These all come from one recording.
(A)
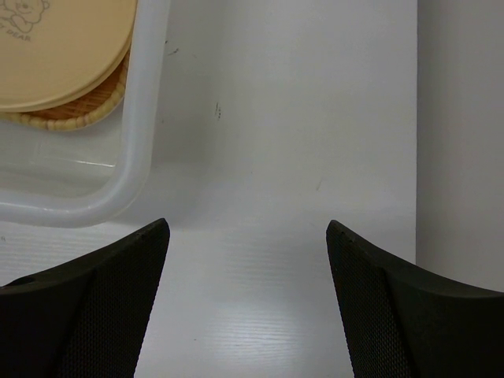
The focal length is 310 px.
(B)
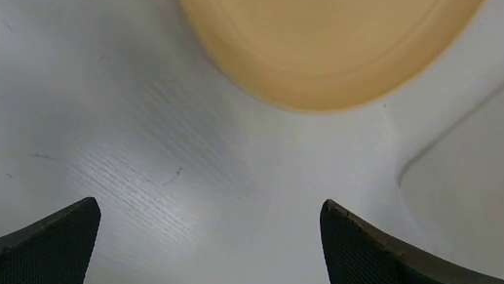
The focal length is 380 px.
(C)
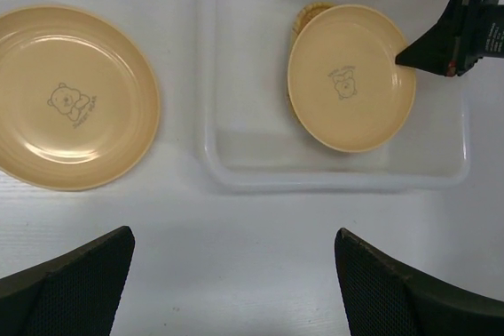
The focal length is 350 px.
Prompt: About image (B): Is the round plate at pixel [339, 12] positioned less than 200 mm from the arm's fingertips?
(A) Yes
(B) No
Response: A

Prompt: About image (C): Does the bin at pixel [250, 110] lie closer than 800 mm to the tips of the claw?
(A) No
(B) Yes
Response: B

